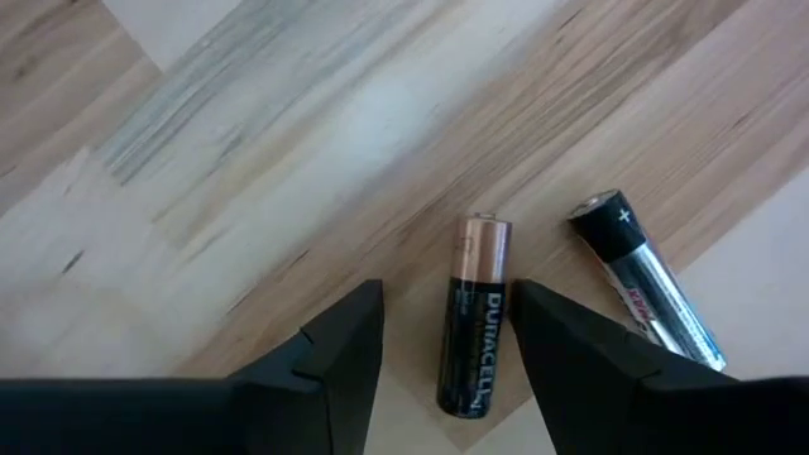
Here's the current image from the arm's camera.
### How wide does the copper-topped battery located at (477, 317) measure? [cm] Reply in plain English.
I'd put it at 1.4 cm.

### Estimate the real-world distance between the table located at (254, 152) and the copper-topped battery located at (477, 317). [cm] Reply in plain English.
They're about 6.8 cm apart.

### Check the length of the copper-topped battery located at (477, 317). [cm] Reply in plain English.
It's about 4.9 cm long.

### What is the distance between the camera and the table located at (254, 152)? [cm] Reply in plain English.
Depth: 10.2 cm.

### depth of the copper-topped battery located at (477, 317)
[cm] Reply in plain English.
Somewhere near 9.5 cm.

